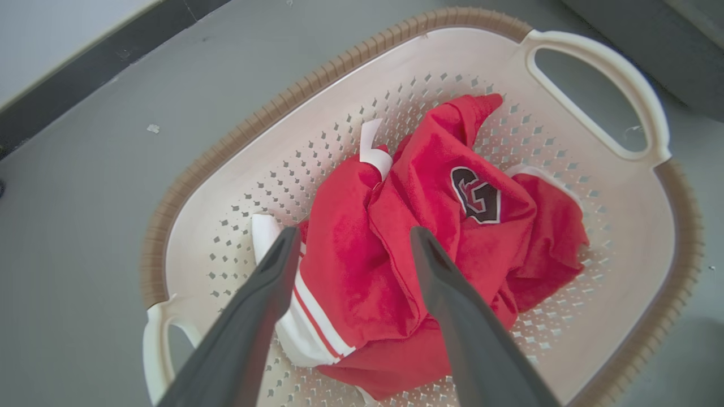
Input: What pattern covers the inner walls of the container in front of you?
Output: The inner walls are covered with rows of small holes.
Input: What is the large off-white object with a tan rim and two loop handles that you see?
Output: It is a plastic laundry basket.
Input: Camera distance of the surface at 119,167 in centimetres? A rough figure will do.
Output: 34 cm.
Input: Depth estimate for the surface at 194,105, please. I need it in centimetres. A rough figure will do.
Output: 36 cm.
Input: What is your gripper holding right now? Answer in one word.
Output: Nothing
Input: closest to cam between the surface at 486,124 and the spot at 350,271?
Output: The spot at 350,271.
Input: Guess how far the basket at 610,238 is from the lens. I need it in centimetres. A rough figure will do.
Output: 19 cm.
